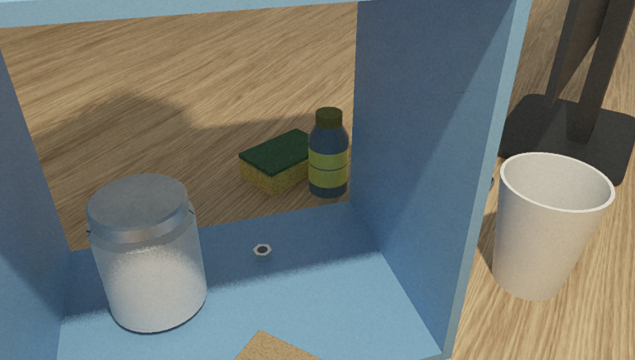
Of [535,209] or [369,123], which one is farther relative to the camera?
[369,123]

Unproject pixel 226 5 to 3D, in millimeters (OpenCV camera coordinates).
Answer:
(-38, -74, 219)

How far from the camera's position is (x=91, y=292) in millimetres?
467

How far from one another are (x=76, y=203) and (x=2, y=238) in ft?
0.880

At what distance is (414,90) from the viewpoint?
1.260ft

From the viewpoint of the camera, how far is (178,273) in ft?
1.323

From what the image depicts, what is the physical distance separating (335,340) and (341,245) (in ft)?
0.391

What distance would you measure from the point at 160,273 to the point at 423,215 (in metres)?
0.206

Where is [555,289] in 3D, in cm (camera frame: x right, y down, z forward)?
(21.5, 9.9, 46.2)

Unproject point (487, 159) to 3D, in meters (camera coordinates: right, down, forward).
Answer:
(0.103, -0.012, 0.311)

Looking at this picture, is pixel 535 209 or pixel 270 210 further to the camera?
pixel 270 210

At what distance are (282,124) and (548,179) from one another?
0.395 metres

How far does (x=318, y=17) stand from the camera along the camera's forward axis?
1207 mm

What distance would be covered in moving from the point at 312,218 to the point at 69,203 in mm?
282

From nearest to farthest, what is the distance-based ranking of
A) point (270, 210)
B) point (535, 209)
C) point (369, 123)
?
point (535, 209) → point (369, 123) → point (270, 210)

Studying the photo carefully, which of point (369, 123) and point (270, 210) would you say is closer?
point (369, 123)

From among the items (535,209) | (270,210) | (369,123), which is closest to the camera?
(535,209)

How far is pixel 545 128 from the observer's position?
0.728 metres

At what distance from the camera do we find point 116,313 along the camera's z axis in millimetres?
421

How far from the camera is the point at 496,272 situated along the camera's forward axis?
48.5 centimetres

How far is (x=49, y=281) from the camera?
1.394 ft

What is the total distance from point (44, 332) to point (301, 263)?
221 millimetres

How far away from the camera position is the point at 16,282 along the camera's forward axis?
1.145ft
